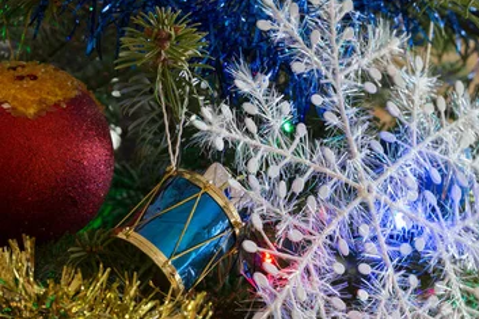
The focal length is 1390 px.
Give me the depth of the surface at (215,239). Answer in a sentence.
Seen from the camera, the surface at (215,239) lies at a depth of 41.3cm.
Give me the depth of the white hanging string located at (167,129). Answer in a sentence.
Seen from the camera, the white hanging string located at (167,129) lies at a depth of 41.1cm.
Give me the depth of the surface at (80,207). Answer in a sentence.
Seen from the camera, the surface at (80,207) lies at a depth of 42.4cm.
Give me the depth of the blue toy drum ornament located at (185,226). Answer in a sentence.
Seen from the camera, the blue toy drum ornament located at (185,226) lies at a depth of 40.8cm.
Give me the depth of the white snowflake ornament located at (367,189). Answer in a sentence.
Seen from the camera, the white snowflake ornament located at (367,189) lies at a depth of 42.5cm.
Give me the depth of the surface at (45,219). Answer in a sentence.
Seen from the camera, the surface at (45,219) lies at a depth of 42.2cm.
